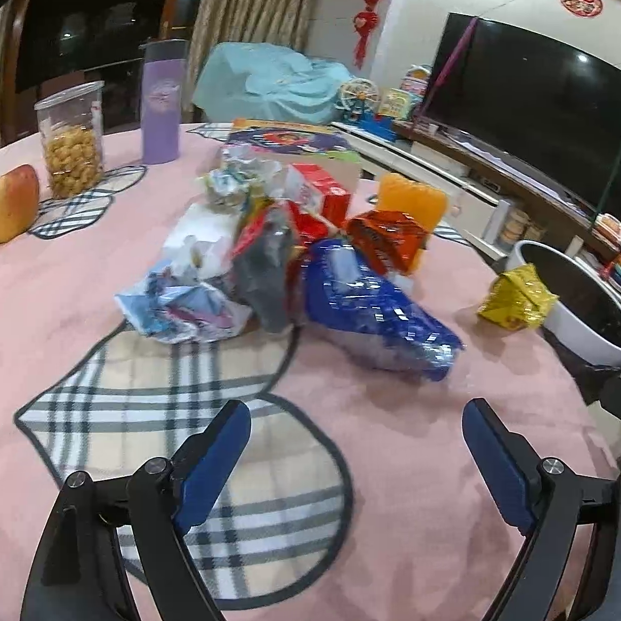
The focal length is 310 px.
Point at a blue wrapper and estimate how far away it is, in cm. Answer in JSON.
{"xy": [358, 309], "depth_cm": 16.8}
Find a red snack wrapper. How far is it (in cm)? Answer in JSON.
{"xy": [389, 238], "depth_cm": 20.8}
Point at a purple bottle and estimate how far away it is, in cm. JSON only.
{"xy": [164, 119], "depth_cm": 31.5}
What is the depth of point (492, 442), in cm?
8.6
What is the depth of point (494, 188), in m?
1.269
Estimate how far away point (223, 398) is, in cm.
15.2
